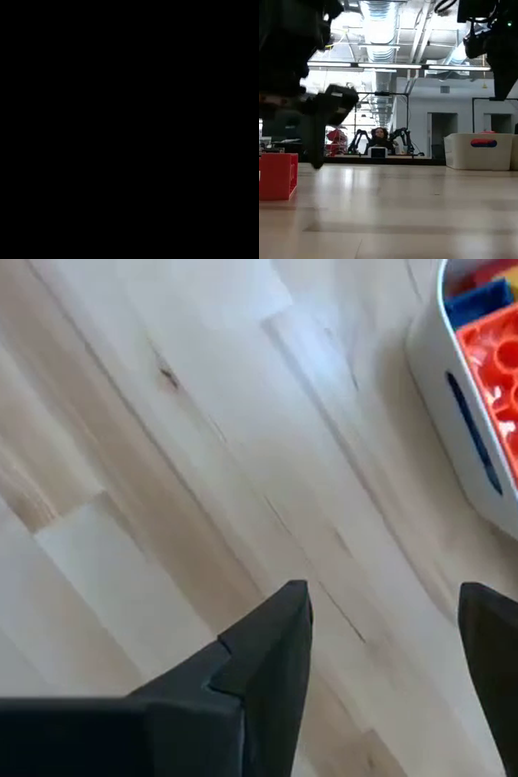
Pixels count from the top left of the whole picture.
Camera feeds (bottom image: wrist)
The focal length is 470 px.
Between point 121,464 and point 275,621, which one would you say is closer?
point 275,621

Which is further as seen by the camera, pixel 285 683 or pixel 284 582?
pixel 284 582

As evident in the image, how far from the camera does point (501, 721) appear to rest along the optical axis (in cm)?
7.8

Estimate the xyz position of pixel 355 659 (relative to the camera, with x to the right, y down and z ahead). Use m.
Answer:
(0.055, 0.081, 0.260)

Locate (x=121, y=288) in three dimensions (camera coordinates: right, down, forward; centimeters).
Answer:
(-6.4, -11.0, 23.8)

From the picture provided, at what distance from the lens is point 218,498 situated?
251mm

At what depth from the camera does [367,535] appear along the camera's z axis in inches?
9.80

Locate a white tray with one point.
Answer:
(454,396)

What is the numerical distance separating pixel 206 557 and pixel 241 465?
5.2 centimetres

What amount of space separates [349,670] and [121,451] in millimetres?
170

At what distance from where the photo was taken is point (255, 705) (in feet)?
0.208

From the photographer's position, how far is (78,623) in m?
0.266

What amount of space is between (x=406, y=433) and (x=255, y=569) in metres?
0.109

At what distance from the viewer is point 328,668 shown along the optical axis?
26.2 cm

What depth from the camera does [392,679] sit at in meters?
0.261

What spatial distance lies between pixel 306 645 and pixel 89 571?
0.190 meters

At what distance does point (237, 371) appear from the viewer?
24.1 cm

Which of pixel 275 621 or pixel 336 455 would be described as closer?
pixel 275 621
